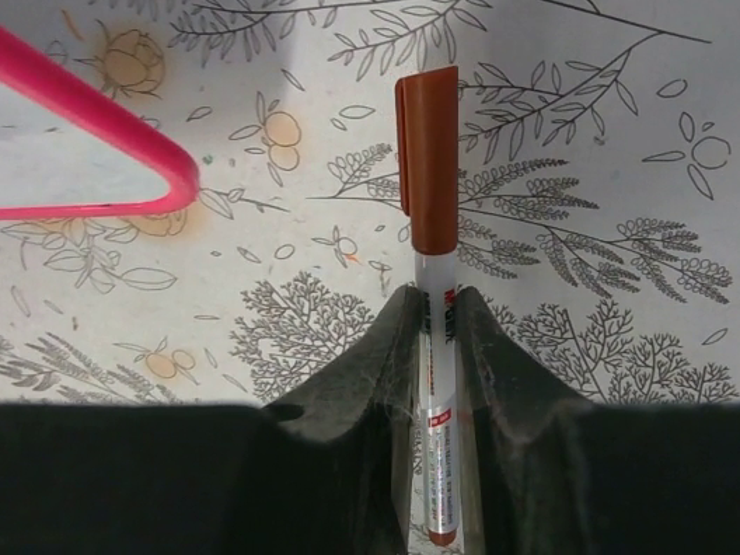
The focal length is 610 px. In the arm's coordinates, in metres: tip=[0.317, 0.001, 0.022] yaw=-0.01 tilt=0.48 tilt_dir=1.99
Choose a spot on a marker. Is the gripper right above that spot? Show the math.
Marker: pixel (429, 150)
Where the gripper would land: (453, 262)
Offset right in the picture ≈ 0.001 m
Offset up in the picture ≈ 0.040 m
Picture right, in the arm's axes = (cos(yaw), sin(yaw)) = (cos(-0.01), sin(-0.01)) = (1.000, -0.010)
Picture up, in the arm's axes = (-sin(yaw), cos(yaw)) = (0.010, 1.000)
Move = offset right · picture right + offset up · picture up = 0.001 · (1.000, -0.010) + 0.040 · (0.010, 1.000) = (0.001, 0.040) m
Target = tip + move = (0.317, 0.001) + (0.001, 0.040) = (0.318, 0.041) m
Distance to move = √(0.001² + 0.040²) = 0.040 m
Lined up (within 0.02 m)? 0.040 ≥ 0.02, so no
